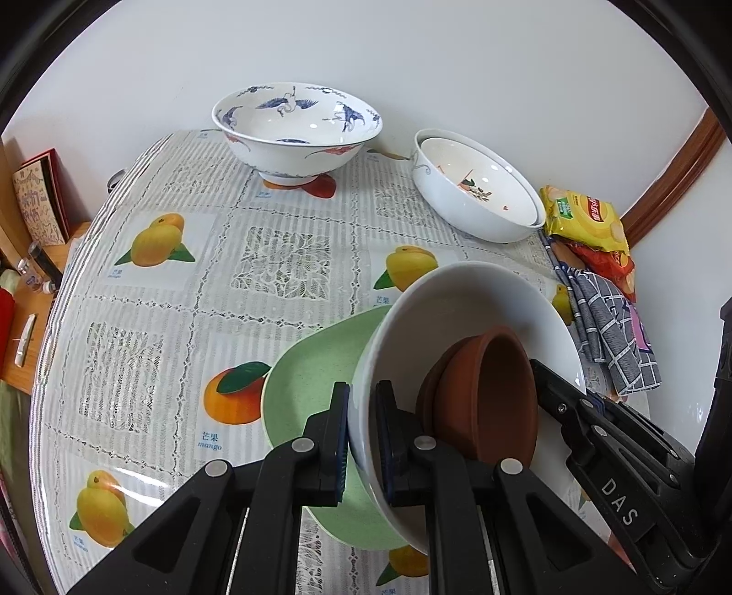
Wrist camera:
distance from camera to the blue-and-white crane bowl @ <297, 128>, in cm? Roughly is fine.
It's roughly 29 cm from the lens.

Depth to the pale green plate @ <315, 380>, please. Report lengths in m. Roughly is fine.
Looks like 0.18 m.

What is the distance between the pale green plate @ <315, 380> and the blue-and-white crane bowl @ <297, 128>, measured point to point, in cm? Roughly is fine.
About 31 cm, straight-line.

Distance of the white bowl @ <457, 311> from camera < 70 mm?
nope

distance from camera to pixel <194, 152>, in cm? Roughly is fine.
Maybe 27 cm.

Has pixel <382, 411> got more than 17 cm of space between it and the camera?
nope

